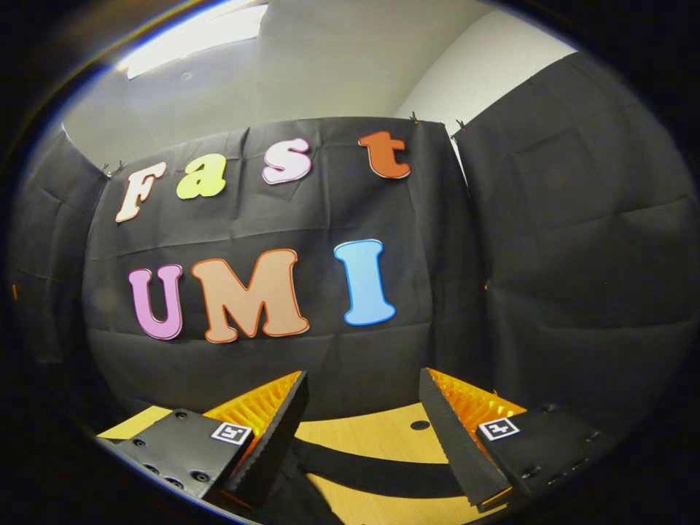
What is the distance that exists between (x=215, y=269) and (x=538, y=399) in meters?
1.318

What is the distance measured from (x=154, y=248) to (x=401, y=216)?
39.54 inches

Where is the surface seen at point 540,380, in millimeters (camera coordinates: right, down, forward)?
(706, 469, 565)

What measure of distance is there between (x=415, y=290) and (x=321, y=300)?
333 millimetres

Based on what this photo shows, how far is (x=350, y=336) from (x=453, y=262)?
0.505m

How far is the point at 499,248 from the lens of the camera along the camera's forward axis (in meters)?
0.839

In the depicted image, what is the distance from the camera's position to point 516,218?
0.754 meters

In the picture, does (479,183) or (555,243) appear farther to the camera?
(479,183)

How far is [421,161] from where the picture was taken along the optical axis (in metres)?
0.978

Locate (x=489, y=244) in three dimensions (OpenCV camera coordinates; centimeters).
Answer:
(58.2, -9.9, 88.7)

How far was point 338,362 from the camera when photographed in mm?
732

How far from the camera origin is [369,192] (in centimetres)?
90.7

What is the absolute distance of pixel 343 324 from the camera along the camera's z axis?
2.519ft

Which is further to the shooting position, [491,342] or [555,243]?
[491,342]

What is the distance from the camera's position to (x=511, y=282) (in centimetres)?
77.0

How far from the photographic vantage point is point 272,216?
831 millimetres

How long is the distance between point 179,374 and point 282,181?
0.928 m

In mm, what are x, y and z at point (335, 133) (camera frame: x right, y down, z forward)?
(-67, -687, 979)

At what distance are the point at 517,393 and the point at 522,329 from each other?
1.040 feet

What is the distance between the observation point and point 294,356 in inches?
28.39
